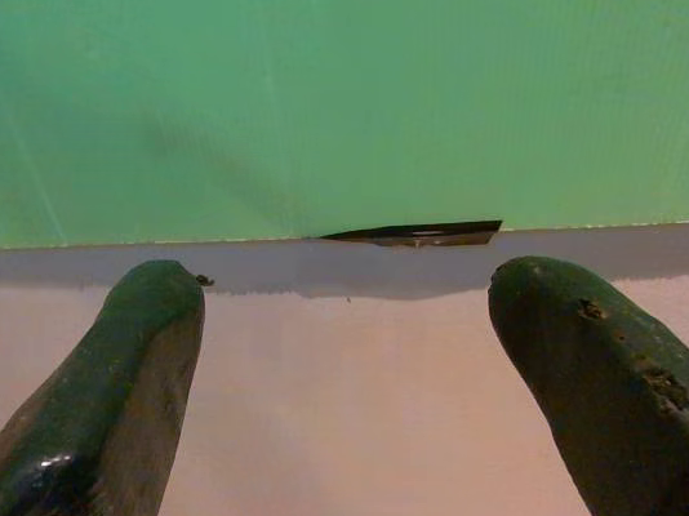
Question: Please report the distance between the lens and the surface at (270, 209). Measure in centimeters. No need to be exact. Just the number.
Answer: 26

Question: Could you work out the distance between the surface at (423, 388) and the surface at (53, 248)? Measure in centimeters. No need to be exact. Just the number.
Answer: 25

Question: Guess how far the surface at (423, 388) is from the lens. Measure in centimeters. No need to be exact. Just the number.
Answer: 35

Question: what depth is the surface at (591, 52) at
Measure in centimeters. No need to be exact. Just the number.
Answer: 21

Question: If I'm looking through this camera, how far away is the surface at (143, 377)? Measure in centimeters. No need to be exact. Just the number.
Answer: 7

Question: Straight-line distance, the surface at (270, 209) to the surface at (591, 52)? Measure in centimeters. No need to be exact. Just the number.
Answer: 16

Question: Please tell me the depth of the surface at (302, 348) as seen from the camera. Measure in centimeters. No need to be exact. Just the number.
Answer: 33

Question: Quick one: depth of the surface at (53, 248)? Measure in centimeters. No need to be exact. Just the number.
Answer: 29

